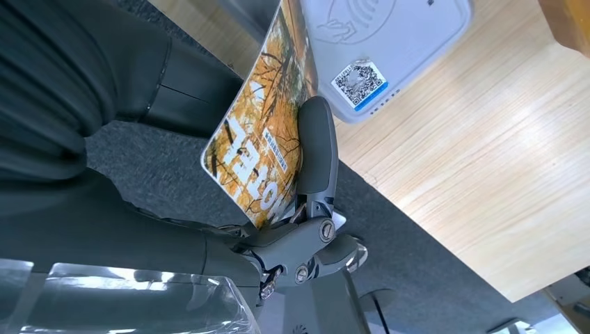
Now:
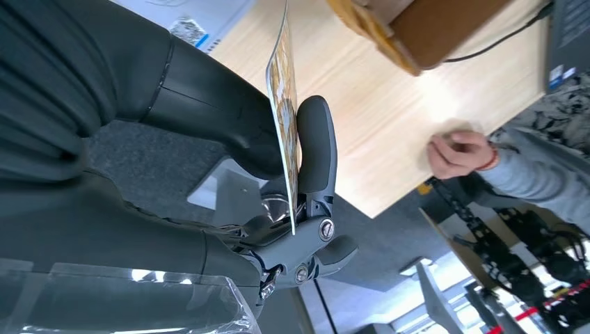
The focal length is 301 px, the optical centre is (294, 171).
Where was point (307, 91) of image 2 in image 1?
[479, 150]
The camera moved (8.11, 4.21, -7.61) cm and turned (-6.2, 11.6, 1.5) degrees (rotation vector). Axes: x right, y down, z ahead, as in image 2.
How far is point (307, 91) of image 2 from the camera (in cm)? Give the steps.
In image 1: (479, 150)
Lens distortion: small
With the camera's turn undone = (479, 150) rotated by (6.2, -11.6, -1.5) degrees = (404, 117)
Shift in x = 404 - 307 = 97 px
Pixels from centre = 404 - 294 = 110 px
Depth = (focal length * move right - pixels from centre * move ahead) / shift = (301 * 8.11 - 110 * (-7.61)) / 97 = (2441.11 - (-837.1)) / 97 = 3278.21 / 97 = 33.8 cm
